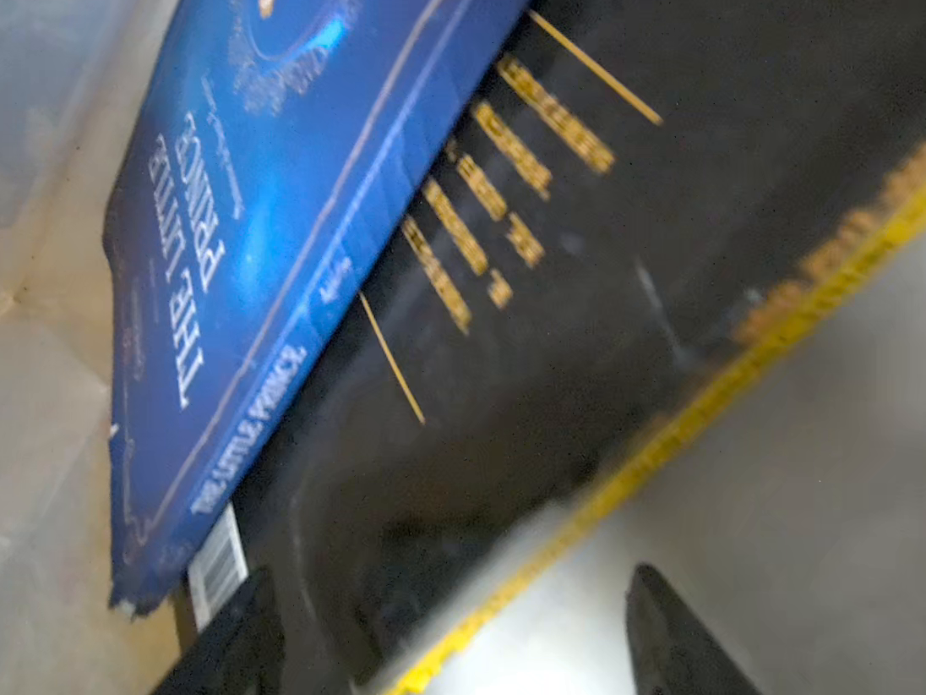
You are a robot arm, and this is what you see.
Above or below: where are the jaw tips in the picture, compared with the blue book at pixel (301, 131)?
below

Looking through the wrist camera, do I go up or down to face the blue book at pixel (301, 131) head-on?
up

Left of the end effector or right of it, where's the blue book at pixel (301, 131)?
left

